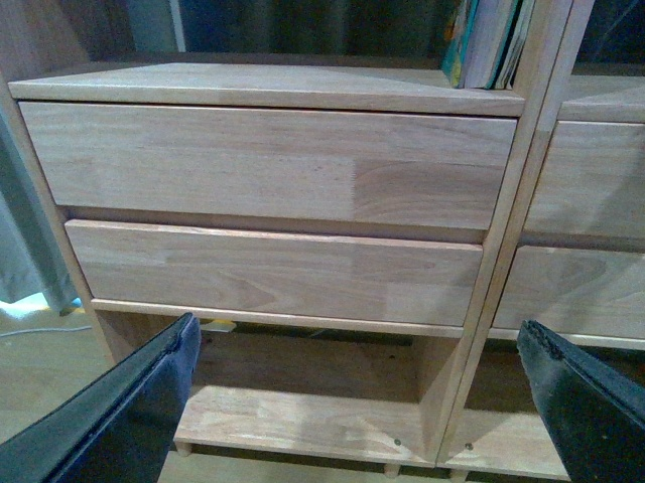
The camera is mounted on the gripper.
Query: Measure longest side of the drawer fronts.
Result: Maybe 54.3 cm.
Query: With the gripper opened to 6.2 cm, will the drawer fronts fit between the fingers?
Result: no
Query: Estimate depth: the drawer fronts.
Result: That's 45.5 cm.
